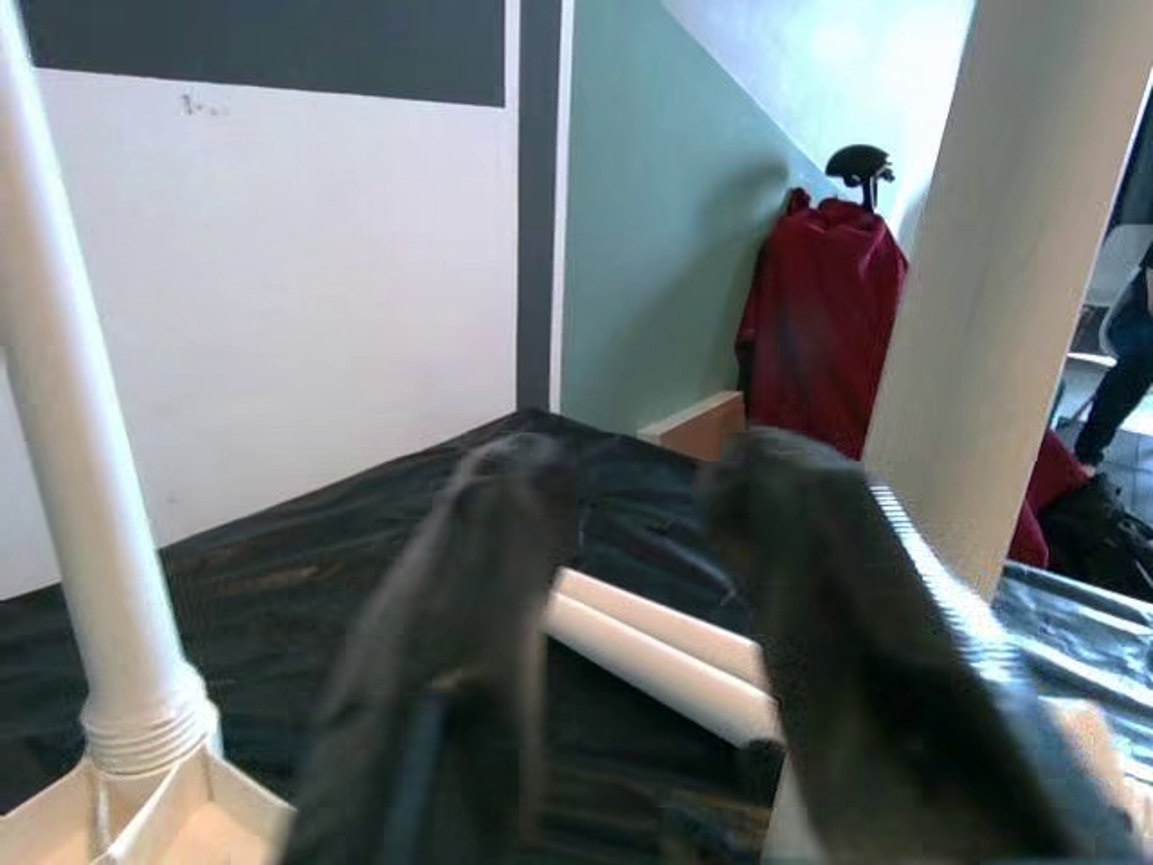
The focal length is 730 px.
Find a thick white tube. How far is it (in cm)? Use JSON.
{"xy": [694, 689], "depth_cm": 46.0}
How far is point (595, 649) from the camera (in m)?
0.525
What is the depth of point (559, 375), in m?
1.182
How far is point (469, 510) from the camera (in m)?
0.077
